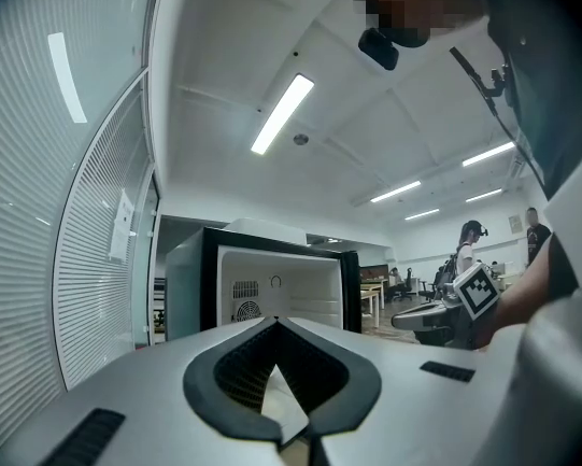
Under 0.7 m from the camera, the surface at column 132, row 255?
No
Compared with the surface at column 213, row 137, is the surface at column 348, row 145 farther from the camera?
Yes
which one closer to camera, the surface at column 327, row 96 or the surface at column 322, row 222? Tell me briefly.
It's the surface at column 327, row 96.
the camera and the surface at column 363, row 185 less than 2 m apart?
No
Tell me how far into the scene the surface at column 356, row 140 sits, measured from the camera. Use m. Tell me briefly.
Depth: 2.77 m.
Find the real distance, not the image one, between the surface at column 322, row 222 and the surface at column 356, row 140. Use m. Tell me briefly.
Best guess: 2.05 m.
If you stretched a string from the surface at column 348, row 145 straight to the surface at column 213, row 137, how long would it be? Use m. Tell me briefly.
They're about 2.45 m apart.
